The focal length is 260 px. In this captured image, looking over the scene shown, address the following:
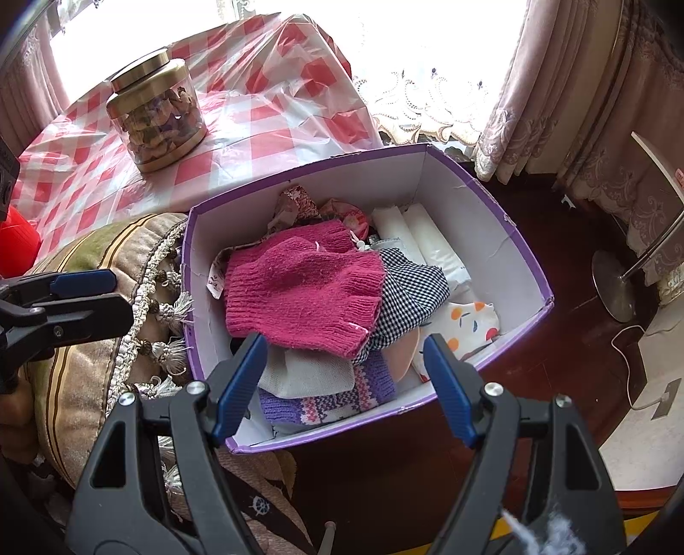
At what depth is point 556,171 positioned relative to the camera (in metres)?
1.073

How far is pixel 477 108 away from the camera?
3.013ft

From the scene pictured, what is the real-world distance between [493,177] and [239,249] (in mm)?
1300

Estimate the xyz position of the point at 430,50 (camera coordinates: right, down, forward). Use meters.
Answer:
(0.320, -0.815, 0.700)

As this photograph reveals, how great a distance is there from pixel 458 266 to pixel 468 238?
0.124ft

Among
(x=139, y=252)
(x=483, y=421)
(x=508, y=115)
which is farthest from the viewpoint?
(x=508, y=115)

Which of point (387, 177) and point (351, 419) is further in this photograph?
point (387, 177)

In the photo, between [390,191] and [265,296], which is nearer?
[265,296]

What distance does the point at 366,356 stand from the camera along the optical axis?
22.2 centimetres

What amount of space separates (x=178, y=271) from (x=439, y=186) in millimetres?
317

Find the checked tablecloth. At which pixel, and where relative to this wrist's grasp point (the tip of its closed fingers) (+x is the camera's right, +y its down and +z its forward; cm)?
(265, 141), offset (-10.9, -20.6, 18.6)

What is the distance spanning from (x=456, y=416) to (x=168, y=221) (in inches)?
11.85

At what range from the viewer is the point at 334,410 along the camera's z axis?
0.220m

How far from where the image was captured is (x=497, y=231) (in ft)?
0.835

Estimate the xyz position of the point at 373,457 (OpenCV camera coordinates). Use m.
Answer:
(0.083, 0.563, 0.625)

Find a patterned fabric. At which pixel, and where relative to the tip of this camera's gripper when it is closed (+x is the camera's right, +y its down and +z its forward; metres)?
[295,205], offset (-0.057, -0.106, 0.159)

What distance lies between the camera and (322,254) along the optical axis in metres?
0.242

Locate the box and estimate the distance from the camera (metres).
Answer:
(466, 222), 0.297 metres

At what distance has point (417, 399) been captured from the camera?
16.6 cm

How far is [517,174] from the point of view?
42.06 inches
